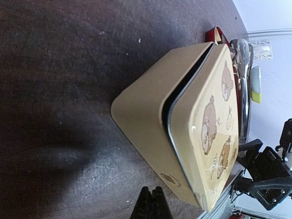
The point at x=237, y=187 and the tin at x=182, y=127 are 24 inches apart.
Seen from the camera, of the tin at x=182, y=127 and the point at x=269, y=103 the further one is the point at x=269, y=103.
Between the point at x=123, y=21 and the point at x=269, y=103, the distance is 32 inches.
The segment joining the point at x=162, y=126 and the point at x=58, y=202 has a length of 4 inches.
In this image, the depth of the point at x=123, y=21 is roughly 5 inches.
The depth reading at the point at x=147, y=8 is 5 inches.
